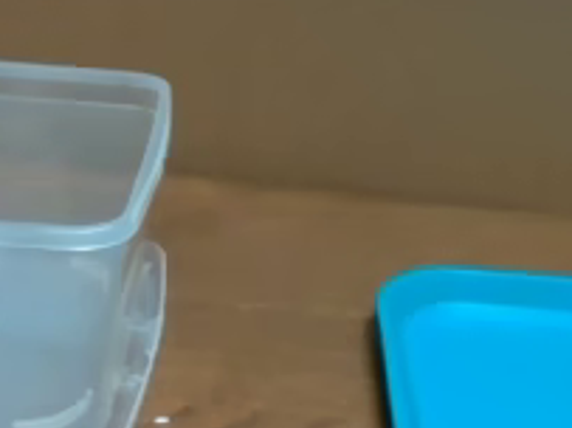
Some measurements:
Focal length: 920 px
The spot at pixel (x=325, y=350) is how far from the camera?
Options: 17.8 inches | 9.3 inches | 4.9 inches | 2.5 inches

17.8 inches

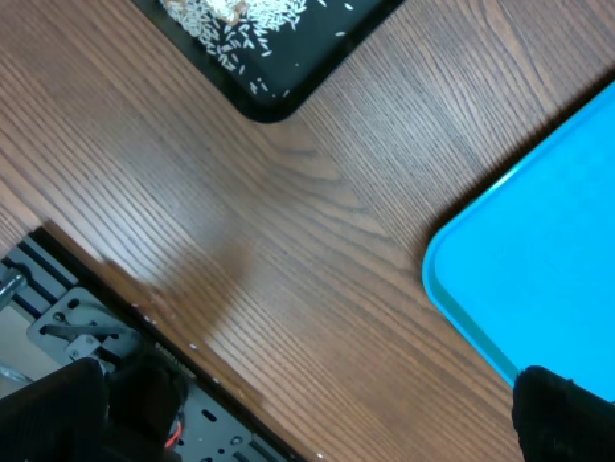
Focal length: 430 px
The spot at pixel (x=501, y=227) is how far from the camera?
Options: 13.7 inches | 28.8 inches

13.7 inches

